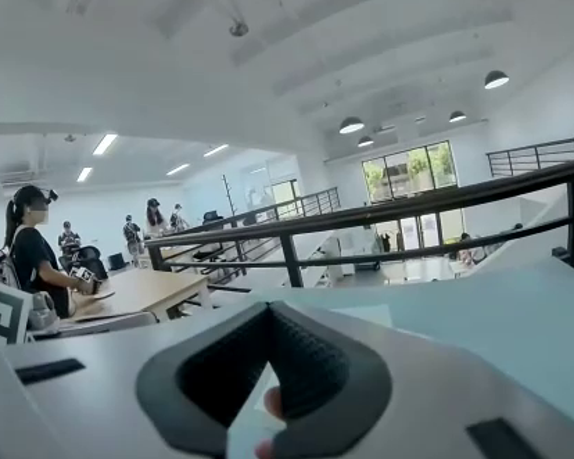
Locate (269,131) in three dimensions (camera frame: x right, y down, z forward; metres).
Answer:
(-0.346, -2.048, 4.024)

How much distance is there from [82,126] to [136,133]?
0.591 meters

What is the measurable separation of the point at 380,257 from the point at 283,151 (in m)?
4.182

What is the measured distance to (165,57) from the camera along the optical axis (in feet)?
6.345

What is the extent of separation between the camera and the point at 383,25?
96.45 inches

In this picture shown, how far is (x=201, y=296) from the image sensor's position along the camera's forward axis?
49.87 inches

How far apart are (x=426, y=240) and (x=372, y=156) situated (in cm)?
401.4

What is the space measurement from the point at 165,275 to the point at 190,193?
583.1 centimetres

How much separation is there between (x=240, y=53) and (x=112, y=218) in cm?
589.2

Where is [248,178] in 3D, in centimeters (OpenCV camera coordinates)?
(-109.4, -146.9, 579.1)

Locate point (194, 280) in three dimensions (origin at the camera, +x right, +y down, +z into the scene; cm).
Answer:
(-58.5, 34.2, 126.8)

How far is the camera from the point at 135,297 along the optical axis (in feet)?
3.515

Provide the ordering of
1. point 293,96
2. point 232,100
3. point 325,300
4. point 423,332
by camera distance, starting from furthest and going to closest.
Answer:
point 293,96 > point 232,100 > point 325,300 > point 423,332

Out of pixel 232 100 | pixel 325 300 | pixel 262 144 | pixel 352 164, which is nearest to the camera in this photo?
pixel 325 300

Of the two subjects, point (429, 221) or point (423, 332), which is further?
point (429, 221)

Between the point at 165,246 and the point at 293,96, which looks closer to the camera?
the point at 165,246

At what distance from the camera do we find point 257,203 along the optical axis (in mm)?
5882

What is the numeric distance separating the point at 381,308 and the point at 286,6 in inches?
138.00

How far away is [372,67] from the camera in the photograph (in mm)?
3600

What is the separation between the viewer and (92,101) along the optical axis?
127.9 centimetres

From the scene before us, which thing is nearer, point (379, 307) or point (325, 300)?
point (379, 307)

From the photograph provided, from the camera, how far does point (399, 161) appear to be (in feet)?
19.969

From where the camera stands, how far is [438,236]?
7.118 meters
